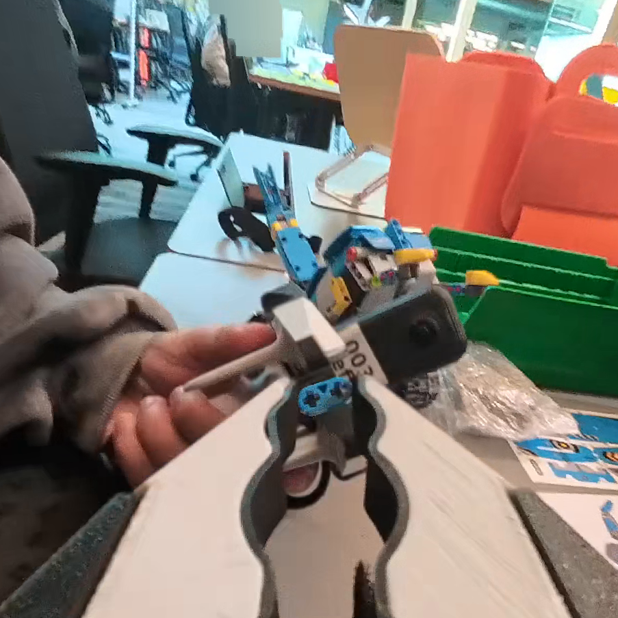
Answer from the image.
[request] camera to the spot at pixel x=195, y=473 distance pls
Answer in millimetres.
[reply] 95 mm
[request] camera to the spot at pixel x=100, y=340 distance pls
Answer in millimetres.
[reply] 329 mm
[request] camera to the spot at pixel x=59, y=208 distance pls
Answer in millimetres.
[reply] 1225 mm
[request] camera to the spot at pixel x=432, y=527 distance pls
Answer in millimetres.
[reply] 80 mm
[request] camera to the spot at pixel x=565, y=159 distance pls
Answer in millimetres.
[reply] 711 mm
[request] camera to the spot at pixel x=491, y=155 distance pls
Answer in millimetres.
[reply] 736 mm
